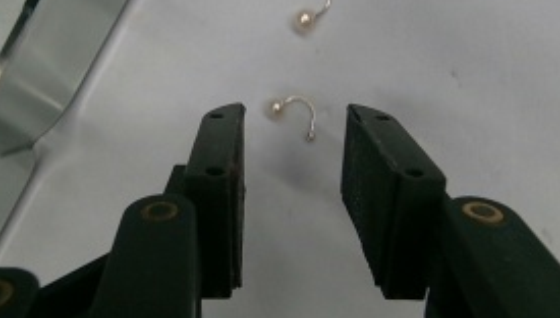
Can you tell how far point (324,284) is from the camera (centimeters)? 13.7
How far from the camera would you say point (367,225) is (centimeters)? 8.6
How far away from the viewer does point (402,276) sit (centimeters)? 7.8
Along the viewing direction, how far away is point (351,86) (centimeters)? 12.5
